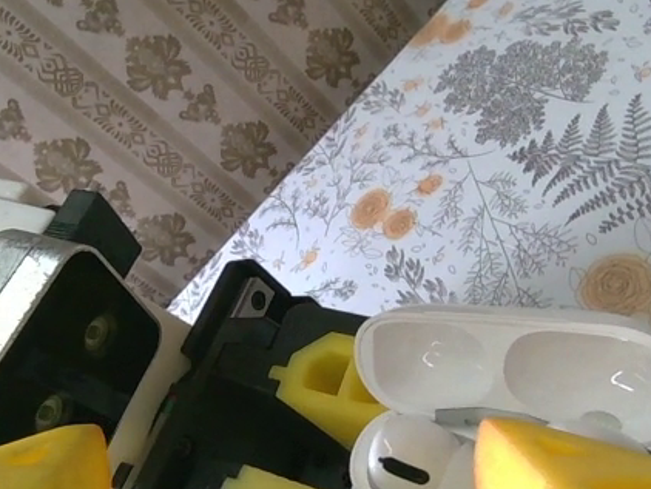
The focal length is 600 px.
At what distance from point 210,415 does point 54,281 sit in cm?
6.2

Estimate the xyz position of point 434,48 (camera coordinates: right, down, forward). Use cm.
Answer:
(10.5, -18.9, 58.2)

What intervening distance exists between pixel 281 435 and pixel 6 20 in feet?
1.756

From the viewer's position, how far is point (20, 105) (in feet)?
1.860

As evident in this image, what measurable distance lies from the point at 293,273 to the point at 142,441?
36.9cm

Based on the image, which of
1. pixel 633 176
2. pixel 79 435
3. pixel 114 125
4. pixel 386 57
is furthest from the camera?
pixel 386 57

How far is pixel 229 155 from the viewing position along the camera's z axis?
678 millimetres

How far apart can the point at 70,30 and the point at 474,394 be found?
1.879 feet

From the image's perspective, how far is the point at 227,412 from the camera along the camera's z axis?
0.156 meters

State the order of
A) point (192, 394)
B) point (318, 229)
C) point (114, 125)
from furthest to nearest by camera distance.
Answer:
point (114, 125) → point (318, 229) → point (192, 394)

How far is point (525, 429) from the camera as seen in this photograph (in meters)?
0.087

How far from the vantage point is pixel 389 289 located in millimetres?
443

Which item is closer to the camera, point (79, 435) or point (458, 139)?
point (79, 435)

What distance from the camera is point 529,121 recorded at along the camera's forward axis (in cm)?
44.7

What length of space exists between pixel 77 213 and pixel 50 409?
0.042m

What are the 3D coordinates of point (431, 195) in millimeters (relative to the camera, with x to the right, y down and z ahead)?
(81, -38, 469)

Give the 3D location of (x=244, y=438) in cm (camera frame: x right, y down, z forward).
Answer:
(-2.1, 5.0, 15.6)

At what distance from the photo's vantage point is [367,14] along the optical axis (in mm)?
676

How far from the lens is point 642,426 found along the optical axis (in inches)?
3.81

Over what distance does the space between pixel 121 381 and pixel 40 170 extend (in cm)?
54.2

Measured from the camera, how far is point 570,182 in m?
0.392

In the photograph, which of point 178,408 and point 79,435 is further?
point 178,408

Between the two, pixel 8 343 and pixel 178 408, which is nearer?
pixel 8 343
